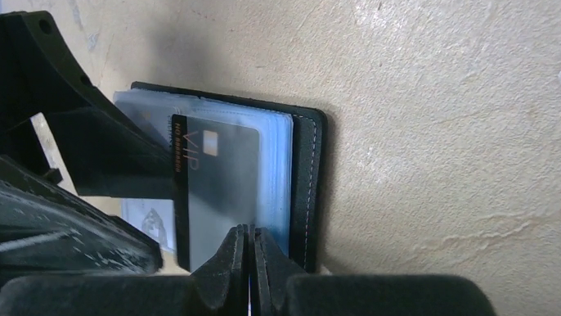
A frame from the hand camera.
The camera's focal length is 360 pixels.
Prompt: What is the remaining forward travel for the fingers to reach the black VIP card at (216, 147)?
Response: roughly 3.9 cm

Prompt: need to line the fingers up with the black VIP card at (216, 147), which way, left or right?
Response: left

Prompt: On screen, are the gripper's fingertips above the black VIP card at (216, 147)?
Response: no

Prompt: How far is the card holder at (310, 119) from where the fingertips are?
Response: roughly 5.6 cm

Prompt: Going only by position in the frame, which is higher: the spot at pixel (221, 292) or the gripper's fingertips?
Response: the gripper's fingertips

